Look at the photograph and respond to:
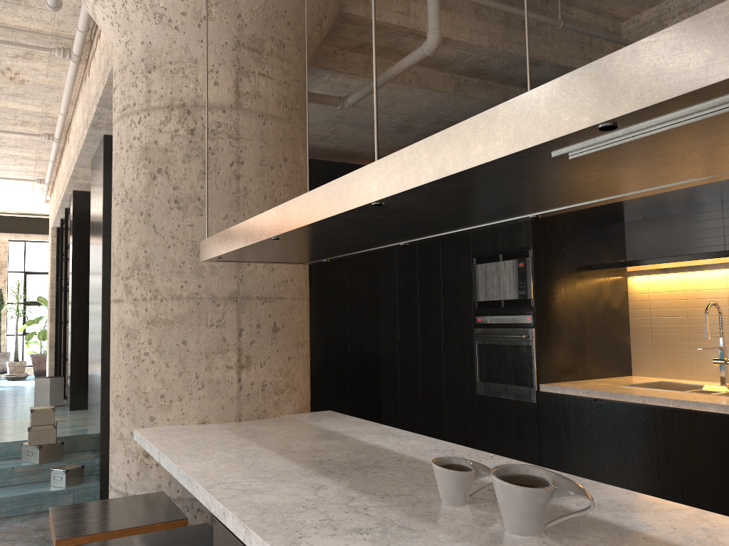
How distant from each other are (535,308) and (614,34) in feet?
7.81

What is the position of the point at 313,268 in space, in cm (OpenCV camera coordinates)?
(-49, -4, 611)

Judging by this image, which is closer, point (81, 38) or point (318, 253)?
point (318, 253)

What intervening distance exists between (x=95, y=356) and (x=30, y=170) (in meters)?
4.82

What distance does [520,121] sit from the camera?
3.34 feet

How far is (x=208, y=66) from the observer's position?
314 centimetres

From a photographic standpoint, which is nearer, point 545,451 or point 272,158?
point 272,158

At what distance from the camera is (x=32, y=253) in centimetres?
1272

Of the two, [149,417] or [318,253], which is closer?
[318,253]

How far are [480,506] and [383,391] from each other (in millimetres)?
4736

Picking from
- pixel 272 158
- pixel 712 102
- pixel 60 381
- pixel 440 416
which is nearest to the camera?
pixel 712 102

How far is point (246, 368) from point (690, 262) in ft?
10.1

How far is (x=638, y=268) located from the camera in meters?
4.71

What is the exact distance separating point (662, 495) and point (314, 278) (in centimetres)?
354

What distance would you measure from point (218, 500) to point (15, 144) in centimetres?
749

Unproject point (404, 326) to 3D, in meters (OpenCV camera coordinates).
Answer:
(0.38, 0.51, 6.00)

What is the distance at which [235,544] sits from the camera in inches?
61.7

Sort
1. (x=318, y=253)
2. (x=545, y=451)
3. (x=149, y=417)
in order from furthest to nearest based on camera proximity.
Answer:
(x=545, y=451) > (x=149, y=417) > (x=318, y=253)

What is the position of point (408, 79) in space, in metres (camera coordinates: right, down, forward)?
(0.33, -1.43, 4.68)

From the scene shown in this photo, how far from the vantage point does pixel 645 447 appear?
3.69 meters

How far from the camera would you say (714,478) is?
3326 millimetres

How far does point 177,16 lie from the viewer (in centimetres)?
313

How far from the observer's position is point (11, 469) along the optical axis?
5071 mm
